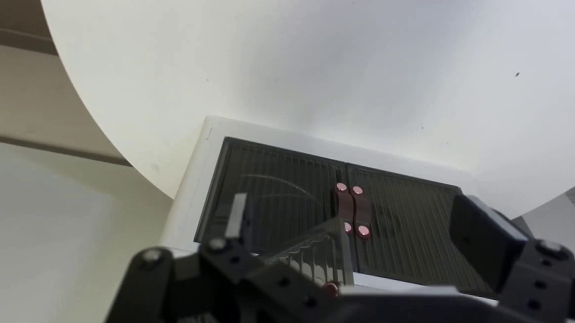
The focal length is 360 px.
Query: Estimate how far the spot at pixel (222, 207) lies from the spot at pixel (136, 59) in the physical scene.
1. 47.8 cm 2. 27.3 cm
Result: 2. 27.3 cm
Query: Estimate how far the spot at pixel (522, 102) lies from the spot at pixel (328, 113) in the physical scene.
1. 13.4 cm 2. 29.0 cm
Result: 2. 29.0 cm
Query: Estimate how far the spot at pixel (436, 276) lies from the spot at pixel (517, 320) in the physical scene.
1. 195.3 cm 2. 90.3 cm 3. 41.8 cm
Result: 3. 41.8 cm
